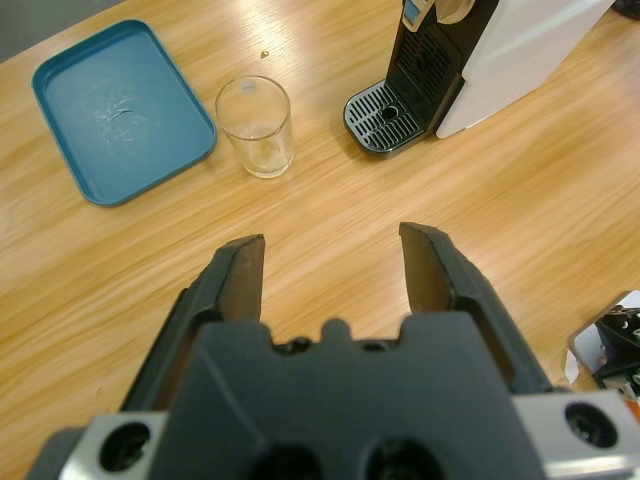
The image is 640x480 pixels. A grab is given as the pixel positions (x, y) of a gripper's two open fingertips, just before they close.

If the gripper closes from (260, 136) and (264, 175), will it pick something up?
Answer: Yes

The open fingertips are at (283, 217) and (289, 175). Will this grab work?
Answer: No

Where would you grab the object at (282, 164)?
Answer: [[230, 168], [310, 138]]

